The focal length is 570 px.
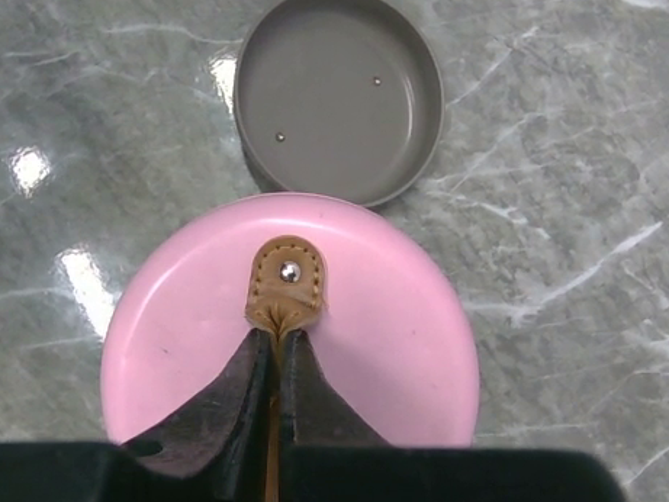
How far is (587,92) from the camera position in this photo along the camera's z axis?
0.33m

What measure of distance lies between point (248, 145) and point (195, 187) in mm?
52

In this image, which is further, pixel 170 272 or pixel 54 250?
pixel 54 250

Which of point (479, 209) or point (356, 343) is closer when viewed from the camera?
point (356, 343)

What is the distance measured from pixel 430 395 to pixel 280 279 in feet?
0.17

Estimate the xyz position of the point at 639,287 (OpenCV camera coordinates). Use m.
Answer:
(0.172, 0.021, 0.331)

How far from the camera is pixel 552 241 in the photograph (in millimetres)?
328

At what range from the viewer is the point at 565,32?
33.4cm

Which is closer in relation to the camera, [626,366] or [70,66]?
[70,66]

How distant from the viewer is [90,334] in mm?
302

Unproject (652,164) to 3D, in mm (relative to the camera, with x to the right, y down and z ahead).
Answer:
(180, -49, 335)

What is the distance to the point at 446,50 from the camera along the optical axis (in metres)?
0.33

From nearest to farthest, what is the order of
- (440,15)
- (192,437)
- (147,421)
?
(192,437), (147,421), (440,15)

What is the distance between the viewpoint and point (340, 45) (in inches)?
12.22

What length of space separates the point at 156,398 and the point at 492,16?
0.28 meters

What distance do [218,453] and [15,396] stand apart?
0.28 metres

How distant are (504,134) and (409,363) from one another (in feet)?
0.70

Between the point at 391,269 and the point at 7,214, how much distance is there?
24.5 centimetres

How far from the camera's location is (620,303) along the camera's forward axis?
33.0 centimetres

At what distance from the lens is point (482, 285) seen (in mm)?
323

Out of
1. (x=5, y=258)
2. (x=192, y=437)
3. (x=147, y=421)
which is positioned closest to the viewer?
(x=192, y=437)

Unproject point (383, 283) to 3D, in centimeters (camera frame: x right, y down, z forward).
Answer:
(1.3, 0.9, 15.3)

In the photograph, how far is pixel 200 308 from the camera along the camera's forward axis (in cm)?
15.0
